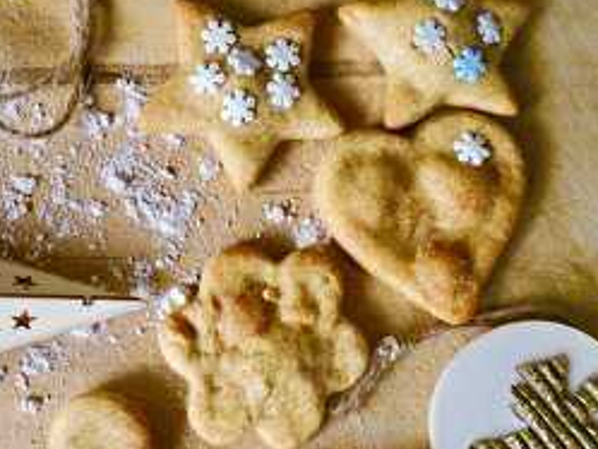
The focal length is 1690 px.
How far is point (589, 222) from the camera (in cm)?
52.3
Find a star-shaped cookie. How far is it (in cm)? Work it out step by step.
Location: (241, 87)
Opposite edges: (178, 66), (342, 126)
Size in pixels = sqrt((342 - 178)^2 + (126 - 66)^2) = 175 px
True size ≈ 5.2 cm
Distance from the camera = focal length * true size / size in pixels = 1690 * 5.2 / 175 = 50.2 cm
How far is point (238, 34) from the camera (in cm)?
50.7
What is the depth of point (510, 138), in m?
0.51
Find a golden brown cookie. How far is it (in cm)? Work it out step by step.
Location: (426, 207)
Opposite edges: (315, 181), (512, 226)
Size in pixels = sqrt((512 - 315)^2 + (226 - 181)^2) = 202 px
True size ≈ 6.1 cm
Distance from the camera = focal length * true size / size in pixels = 1690 * 6.1 / 202 = 51.0 cm
